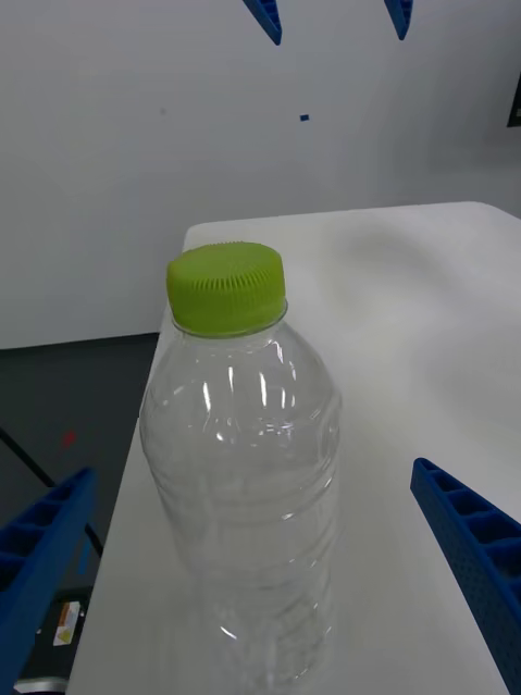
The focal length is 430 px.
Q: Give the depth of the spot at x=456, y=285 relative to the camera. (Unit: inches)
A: 22.0 inches
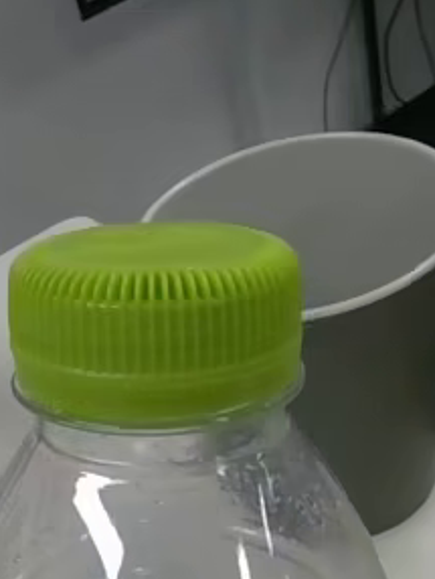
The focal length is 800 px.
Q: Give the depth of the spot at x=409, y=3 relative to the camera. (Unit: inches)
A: 103.2 inches
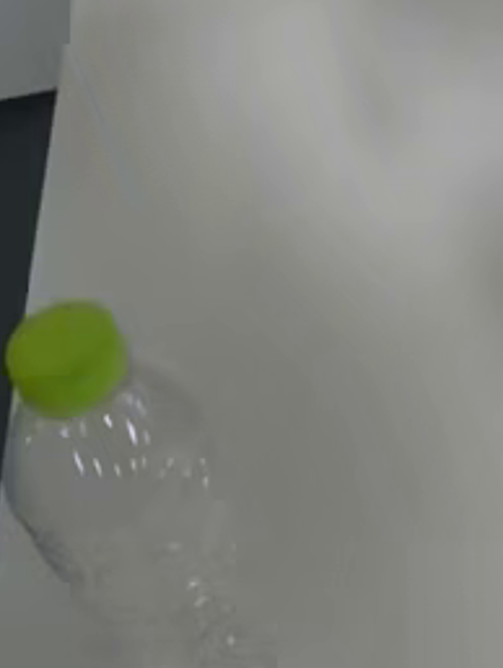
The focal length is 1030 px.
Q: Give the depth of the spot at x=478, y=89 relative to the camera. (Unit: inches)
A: 26.5 inches
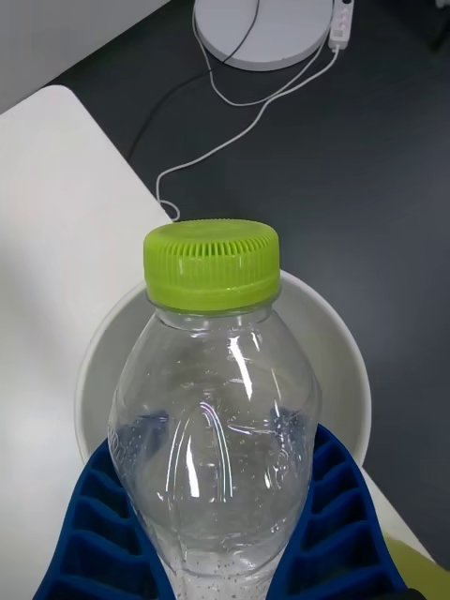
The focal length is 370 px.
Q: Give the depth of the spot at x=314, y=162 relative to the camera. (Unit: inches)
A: 54.2 inches
